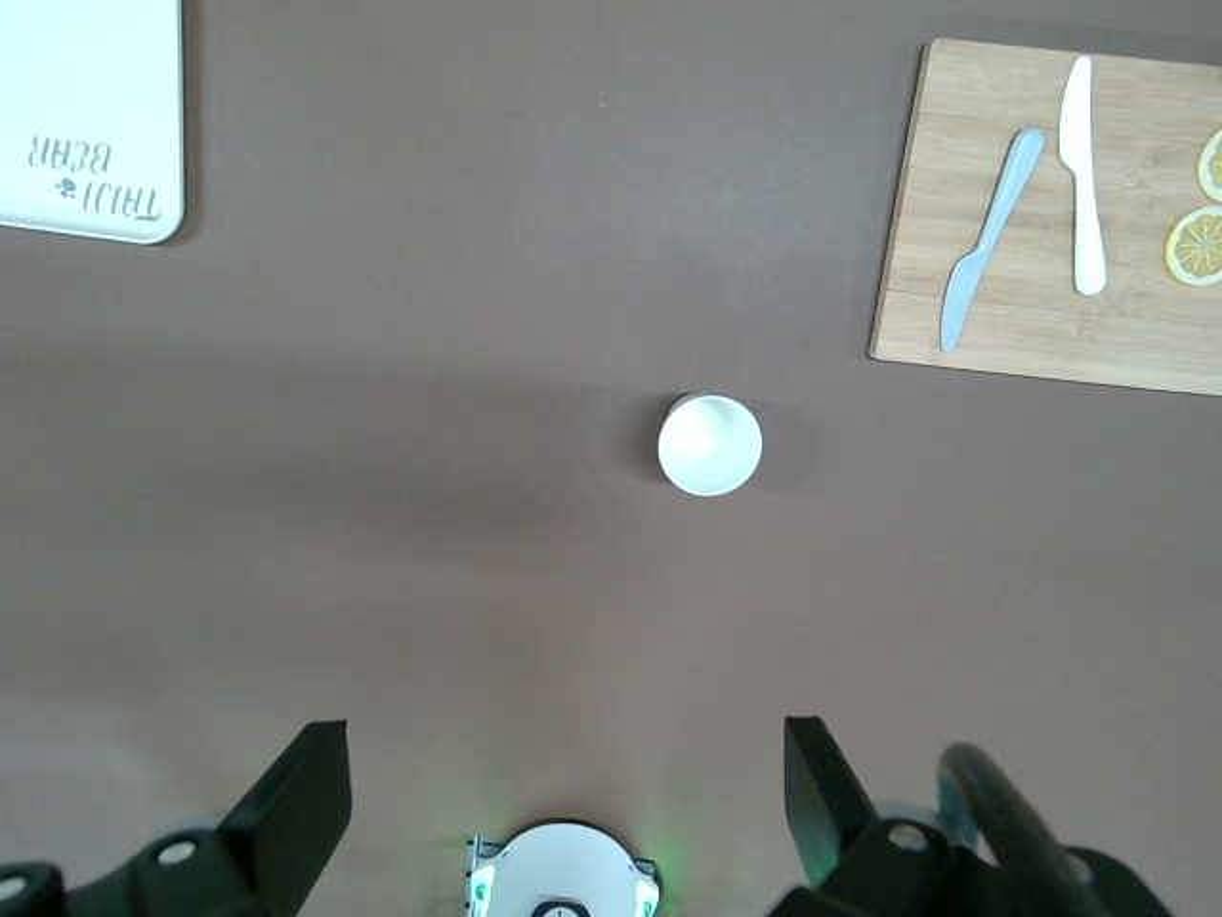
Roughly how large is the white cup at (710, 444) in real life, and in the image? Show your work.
True size ≈ 8.2 cm
Edge pixels: (710, 394), (710, 495)
Size in the image = 495 - 394 = 101 px
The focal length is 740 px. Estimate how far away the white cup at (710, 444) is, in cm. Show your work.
Distance = focal length · true size / size in the image = 740 · 8.2 / 101 = 60.1 cm
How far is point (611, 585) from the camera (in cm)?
66.7
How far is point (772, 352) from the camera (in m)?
0.613
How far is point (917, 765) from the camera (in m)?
0.705
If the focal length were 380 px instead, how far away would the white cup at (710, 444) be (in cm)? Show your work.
Distance = focal length · true size / size in the image = 380 · 8.2 / 101 = 30.9 cm
